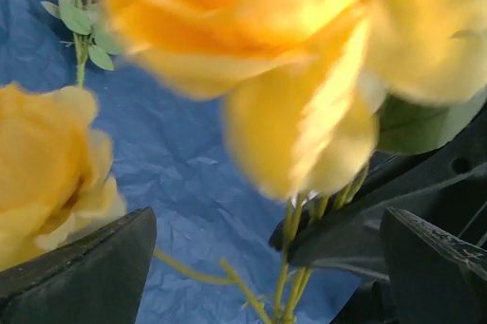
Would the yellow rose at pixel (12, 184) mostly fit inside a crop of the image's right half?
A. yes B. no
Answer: B.
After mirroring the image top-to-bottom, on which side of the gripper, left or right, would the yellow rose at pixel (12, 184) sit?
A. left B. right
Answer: A.
